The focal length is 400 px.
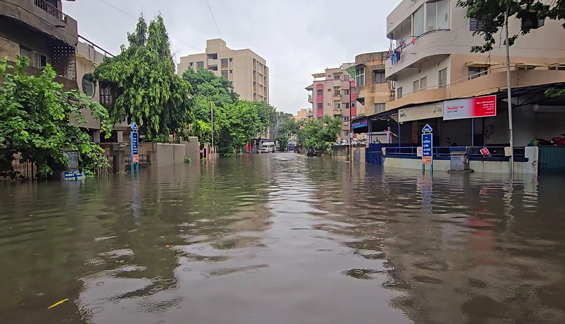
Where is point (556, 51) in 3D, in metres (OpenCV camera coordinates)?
(17.12, -6.90, 25.05)

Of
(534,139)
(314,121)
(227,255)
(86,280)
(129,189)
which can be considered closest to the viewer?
(86,280)

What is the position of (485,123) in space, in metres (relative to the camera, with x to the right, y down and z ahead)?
(12.13, -2.31, 24.02)

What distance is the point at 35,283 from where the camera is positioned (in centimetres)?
438

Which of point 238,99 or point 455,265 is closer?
point 455,265

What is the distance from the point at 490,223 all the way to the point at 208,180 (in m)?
12.2

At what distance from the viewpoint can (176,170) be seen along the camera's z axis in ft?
80.7

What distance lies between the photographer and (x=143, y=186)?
14.3 metres

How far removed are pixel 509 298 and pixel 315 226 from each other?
376cm

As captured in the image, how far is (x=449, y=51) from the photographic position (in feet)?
81.1

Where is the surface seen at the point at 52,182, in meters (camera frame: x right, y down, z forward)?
(-8.83, 0.77, 15.41)

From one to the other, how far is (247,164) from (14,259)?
2702 cm

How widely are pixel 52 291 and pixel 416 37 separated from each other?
2721 centimetres

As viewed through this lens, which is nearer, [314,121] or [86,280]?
[86,280]

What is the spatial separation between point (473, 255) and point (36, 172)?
16.3 meters

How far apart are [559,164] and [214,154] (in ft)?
127

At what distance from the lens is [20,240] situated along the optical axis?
20.7 ft

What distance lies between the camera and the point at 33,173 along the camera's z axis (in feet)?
53.6

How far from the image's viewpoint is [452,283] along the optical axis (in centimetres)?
428

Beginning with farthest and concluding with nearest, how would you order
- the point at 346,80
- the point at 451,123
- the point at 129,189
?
the point at 346,80 → the point at 451,123 → the point at 129,189

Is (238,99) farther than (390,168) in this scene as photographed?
Yes

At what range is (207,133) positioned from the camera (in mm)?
49000

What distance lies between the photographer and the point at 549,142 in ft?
66.7
